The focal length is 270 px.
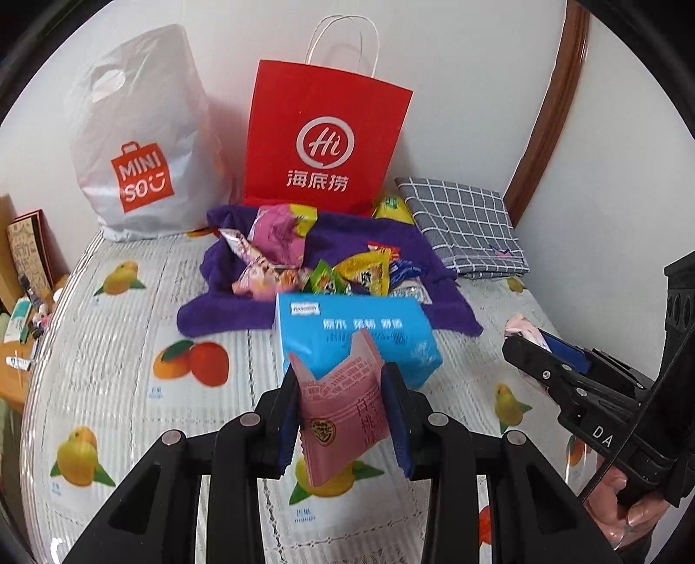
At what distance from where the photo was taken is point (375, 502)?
0.595ft

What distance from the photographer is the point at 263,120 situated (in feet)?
0.951

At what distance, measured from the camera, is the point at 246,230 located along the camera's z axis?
1.260 ft

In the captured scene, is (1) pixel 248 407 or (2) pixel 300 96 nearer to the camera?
(1) pixel 248 407

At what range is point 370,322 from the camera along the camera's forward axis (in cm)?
24.7

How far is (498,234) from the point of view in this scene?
560 millimetres

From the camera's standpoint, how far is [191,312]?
0.790ft

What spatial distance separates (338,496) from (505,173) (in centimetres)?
80.2

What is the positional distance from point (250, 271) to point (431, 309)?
220 millimetres

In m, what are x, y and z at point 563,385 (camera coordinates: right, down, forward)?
(0.117, 0.045, 0.100)

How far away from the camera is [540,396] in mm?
303

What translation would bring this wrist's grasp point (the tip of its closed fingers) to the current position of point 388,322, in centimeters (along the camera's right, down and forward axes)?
(4.4, -1.5, 12.2)

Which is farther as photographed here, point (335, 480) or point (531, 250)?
point (531, 250)

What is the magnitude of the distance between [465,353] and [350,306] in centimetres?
18.8

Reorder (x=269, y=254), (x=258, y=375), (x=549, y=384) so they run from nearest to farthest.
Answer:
(x=549, y=384), (x=258, y=375), (x=269, y=254)

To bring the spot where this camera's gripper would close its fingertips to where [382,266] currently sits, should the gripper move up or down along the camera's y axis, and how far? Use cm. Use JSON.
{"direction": "up", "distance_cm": 7.8}

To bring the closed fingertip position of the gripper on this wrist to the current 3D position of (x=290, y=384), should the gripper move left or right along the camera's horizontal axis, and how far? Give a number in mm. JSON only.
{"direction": "left", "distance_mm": 20}

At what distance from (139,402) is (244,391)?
11.0 cm

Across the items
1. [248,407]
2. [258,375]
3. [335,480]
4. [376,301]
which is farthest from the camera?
[376,301]

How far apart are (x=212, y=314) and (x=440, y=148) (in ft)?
1.863

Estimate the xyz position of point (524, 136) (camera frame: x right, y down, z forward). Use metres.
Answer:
(0.498, -0.452, 0.498)

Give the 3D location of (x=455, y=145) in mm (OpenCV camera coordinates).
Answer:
(263, -364, 504)

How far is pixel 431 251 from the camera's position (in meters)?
0.424

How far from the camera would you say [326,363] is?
211 mm

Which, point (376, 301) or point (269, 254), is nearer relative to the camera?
point (376, 301)

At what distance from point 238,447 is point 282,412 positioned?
20 millimetres

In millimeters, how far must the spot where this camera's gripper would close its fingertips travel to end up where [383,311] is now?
139
